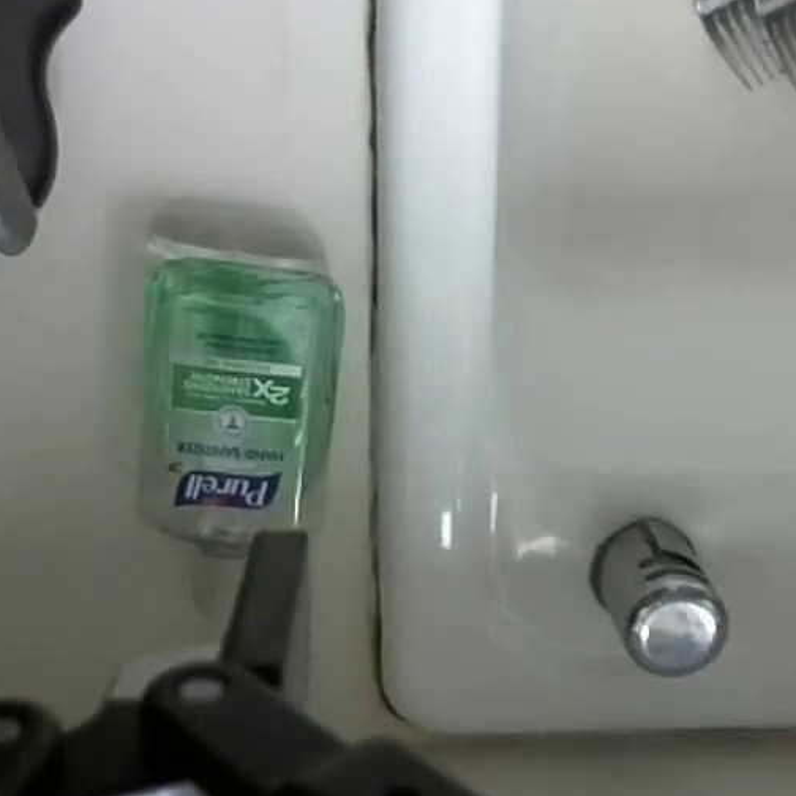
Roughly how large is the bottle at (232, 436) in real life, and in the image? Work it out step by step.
Physical span: about 11.3 cm
Edge pixels: (222, 552), (250, 255)
Span in the image = sqrt((250 - 222)^2 + (552 - 255)^2) = 298 px
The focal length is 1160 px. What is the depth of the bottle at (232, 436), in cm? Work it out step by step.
Depth = focal length * physical span / span in the image = 1160 * 11.3 / 298 = 44.0 cm
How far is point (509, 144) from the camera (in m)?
0.436
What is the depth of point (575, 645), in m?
0.499
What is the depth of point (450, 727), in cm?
50.6
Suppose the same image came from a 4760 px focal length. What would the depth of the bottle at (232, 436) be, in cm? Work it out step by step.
Depth = focal length * physical span / span in the image = 4760 * 11.3 / 298 = 180.5 cm
